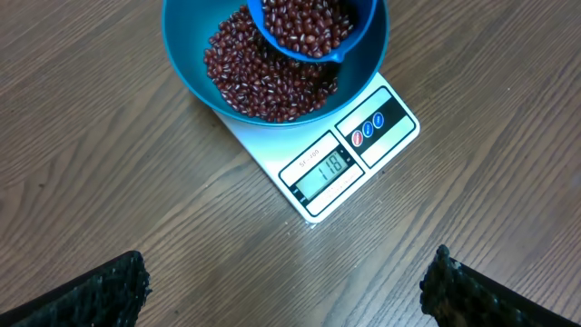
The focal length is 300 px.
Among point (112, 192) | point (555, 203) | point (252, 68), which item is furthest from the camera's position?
point (555, 203)

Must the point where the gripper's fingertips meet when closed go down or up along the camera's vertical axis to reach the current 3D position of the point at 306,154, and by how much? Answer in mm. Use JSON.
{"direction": "up", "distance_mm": 43}

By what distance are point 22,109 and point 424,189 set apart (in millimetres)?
421

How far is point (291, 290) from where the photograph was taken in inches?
11.15

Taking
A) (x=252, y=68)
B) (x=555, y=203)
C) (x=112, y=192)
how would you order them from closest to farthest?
1. (x=252, y=68)
2. (x=112, y=192)
3. (x=555, y=203)

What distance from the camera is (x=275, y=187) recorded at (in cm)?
29.8

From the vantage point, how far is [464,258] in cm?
29.6

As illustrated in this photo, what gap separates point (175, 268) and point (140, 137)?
0.135 m

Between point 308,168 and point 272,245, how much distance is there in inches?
3.27

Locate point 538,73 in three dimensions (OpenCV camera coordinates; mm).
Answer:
(281, -104, 332)

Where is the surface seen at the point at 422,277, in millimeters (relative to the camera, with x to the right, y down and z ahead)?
(130, 112, 291)

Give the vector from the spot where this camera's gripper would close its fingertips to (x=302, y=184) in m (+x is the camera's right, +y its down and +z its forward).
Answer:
(0.011, -0.014, 0.187)

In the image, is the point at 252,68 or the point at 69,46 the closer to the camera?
the point at 252,68

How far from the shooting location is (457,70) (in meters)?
0.328

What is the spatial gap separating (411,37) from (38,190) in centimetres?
42.2

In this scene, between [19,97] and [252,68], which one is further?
[19,97]

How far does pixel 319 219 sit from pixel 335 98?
11.3 cm

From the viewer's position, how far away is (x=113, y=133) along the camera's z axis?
0.981 ft

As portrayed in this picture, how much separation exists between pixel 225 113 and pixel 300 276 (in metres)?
0.175

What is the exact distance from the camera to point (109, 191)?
28.9 centimetres

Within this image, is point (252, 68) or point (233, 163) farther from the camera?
point (233, 163)

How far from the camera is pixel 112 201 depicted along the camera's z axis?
28.8 cm

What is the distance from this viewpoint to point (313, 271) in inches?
11.30

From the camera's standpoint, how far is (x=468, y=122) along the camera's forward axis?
31.9cm

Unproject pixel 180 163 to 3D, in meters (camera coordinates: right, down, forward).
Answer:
(-0.113, -0.001, 0.297)

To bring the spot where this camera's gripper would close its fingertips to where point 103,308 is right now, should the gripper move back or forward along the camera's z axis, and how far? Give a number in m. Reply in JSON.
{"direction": "back", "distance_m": 0.019}

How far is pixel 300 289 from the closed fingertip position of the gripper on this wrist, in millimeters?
208
